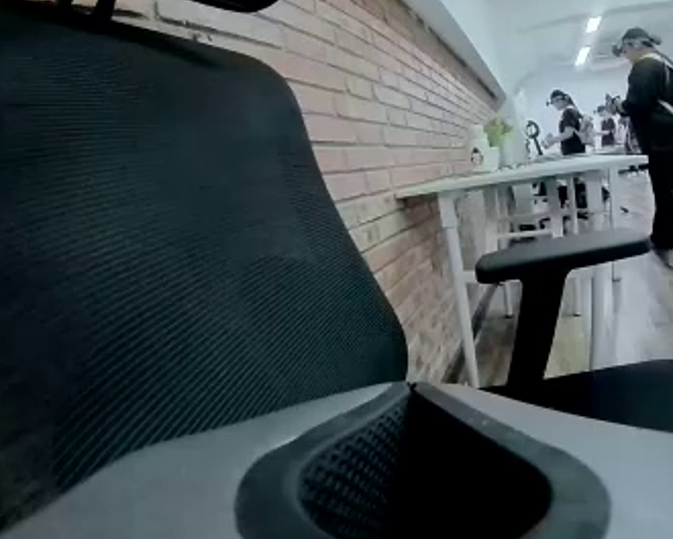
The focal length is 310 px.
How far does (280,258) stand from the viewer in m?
0.32

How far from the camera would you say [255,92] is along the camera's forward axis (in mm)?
379

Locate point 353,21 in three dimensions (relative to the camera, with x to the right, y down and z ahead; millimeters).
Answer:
(19, -708, 718)

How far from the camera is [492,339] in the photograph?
1.23 m

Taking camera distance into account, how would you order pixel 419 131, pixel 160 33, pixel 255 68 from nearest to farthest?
pixel 160 33 < pixel 255 68 < pixel 419 131

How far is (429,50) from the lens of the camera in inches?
48.33

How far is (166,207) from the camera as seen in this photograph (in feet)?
0.80

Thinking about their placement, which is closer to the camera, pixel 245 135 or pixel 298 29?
pixel 245 135

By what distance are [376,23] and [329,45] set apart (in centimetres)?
35.0

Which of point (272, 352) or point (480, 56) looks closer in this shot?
point (272, 352)

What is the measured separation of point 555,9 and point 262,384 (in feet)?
13.82

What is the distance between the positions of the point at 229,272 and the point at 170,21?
39.4 centimetres

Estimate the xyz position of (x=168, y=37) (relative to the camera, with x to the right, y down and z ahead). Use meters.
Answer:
(-0.215, -0.263, 0.295)

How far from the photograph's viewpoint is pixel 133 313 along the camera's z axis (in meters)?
0.20

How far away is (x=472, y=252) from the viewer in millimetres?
1455

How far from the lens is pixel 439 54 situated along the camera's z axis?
4.428ft

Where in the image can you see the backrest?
(43, 248)

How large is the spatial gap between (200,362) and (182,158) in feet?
0.59
